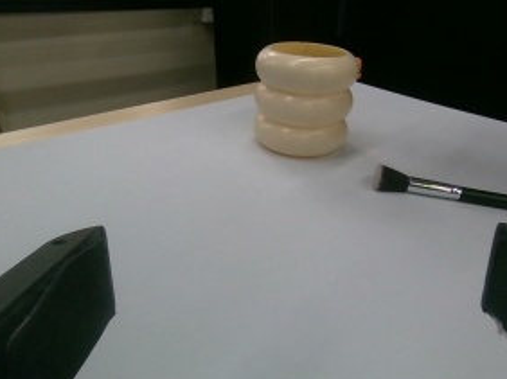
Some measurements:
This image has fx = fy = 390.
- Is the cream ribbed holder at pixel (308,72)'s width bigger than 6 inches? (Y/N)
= N
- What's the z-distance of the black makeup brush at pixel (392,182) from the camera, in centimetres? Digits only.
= 35.2
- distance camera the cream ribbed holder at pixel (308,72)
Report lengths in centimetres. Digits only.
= 35.5
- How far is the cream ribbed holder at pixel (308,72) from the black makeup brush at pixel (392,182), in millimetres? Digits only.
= 126
